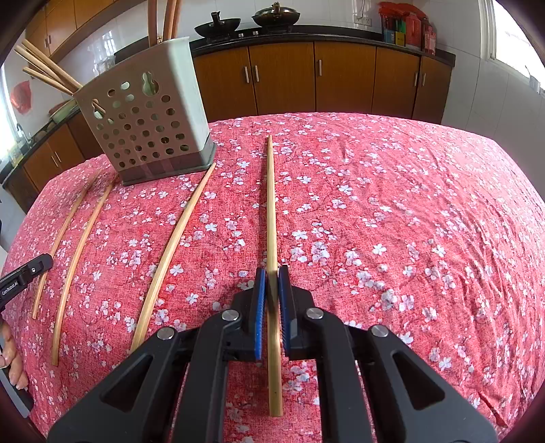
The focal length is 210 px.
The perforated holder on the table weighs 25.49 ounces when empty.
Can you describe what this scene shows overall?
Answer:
A kitchen table or counter has a red and white floral-patterned covering, with several long wooden sticks and a perforated holder on it. Black gripper parts reach in from the bottom of the view around one of the sticks. Wooden cabinets and a dark countertop with pans run along the back.
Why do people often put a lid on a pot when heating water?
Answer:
A lid keeps heat in, so the water boils sooner.
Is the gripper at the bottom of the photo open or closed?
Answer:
It looks nearly closed, with its two tips close together around a stick.
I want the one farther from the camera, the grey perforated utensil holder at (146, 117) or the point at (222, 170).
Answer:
the point at (222, 170)
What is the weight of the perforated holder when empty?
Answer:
25.49 ounces
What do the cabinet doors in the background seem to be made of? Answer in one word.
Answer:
Wood
